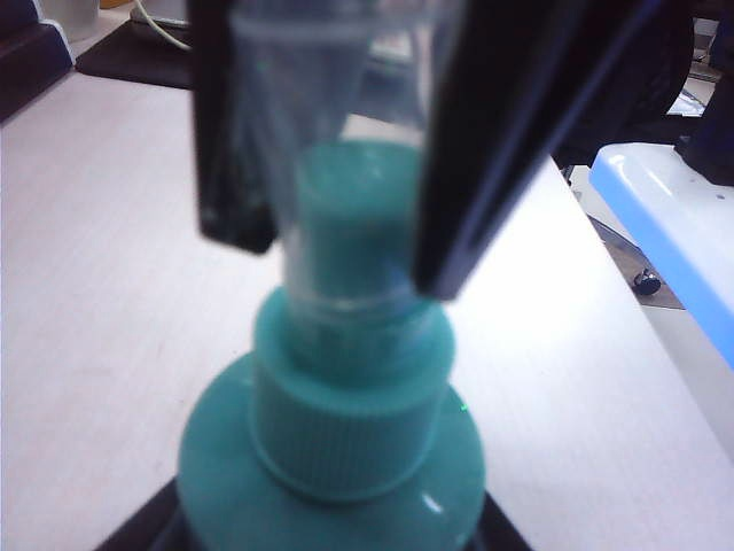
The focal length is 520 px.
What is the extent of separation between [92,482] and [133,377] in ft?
0.11

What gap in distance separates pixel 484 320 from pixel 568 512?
0.243ft

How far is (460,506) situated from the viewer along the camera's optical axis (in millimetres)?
74

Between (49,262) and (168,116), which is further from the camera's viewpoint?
(168,116)

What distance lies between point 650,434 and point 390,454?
0.14 m

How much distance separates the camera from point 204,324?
182mm

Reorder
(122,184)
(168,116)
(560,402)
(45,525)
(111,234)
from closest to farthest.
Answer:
(45,525) → (560,402) → (111,234) → (122,184) → (168,116)

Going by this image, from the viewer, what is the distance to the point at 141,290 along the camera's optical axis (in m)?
0.19

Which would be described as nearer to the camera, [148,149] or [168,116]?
[148,149]

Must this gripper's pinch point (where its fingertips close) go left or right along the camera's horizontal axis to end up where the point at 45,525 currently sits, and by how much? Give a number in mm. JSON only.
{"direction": "left", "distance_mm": 72}

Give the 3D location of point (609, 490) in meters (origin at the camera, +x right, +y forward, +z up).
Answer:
(0.069, 0.154, -0.063)

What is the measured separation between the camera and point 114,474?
5.48 inches

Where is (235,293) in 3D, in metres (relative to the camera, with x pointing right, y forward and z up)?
(-0.053, 0.195, -0.006)

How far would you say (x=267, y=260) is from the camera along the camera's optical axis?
211 millimetres

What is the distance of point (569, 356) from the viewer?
0.19m

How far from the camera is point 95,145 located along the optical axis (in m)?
0.26

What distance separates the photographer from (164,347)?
0.17 metres

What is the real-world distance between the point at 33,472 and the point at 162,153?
6.62 inches

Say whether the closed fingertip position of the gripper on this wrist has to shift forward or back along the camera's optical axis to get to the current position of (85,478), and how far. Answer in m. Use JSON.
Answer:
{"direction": "forward", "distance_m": 0.042}

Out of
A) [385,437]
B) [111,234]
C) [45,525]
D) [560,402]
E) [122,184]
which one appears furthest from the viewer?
[122,184]

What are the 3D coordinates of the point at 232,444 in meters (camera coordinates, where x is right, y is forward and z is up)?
(-0.020, 0.073, -0.024)

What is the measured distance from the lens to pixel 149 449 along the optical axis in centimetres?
14.5

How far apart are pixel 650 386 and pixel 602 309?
1.51 inches

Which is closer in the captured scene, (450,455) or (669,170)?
(450,455)

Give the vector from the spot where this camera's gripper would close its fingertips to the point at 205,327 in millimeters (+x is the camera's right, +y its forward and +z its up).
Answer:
(-50, 86, 20)

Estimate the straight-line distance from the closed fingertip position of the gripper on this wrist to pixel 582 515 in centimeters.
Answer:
9.0

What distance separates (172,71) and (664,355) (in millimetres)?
309
